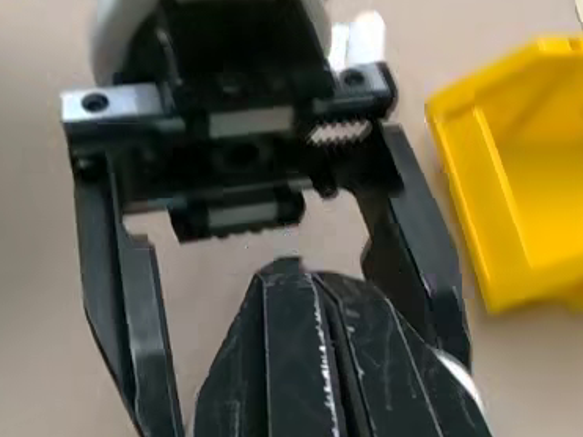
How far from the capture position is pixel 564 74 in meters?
0.294

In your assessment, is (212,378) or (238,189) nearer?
(212,378)

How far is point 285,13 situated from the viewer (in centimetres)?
15.2

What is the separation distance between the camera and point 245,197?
0.161 m

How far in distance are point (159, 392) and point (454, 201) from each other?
8.35 inches

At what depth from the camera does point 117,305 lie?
0.130 meters

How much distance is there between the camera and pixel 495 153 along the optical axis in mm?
291

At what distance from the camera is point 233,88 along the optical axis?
0.138m

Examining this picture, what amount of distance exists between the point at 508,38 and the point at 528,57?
0.119m

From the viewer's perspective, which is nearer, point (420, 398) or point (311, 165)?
point (420, 398)

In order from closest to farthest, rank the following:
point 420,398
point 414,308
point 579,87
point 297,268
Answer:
point 420,398 < point 297,268 < point 414,308 < point 579,87

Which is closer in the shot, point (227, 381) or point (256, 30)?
point (227, 381)

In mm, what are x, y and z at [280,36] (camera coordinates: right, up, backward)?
(-3, 43, -148)

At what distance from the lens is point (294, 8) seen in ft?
0.503

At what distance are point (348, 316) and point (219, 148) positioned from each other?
3.45 inches

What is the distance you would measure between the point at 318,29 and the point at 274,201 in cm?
4.6

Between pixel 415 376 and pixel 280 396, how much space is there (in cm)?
1.5

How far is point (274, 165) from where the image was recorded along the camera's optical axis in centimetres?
16.0

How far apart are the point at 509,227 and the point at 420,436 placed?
23.3cm

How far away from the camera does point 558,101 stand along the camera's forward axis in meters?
0.312

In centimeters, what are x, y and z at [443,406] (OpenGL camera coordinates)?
(1.6, -2.0, -6.5)

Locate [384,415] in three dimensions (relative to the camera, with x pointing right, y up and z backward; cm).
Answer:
(0.9, -2.0, -6.2)

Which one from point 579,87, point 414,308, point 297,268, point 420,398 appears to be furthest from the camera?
point 579,87
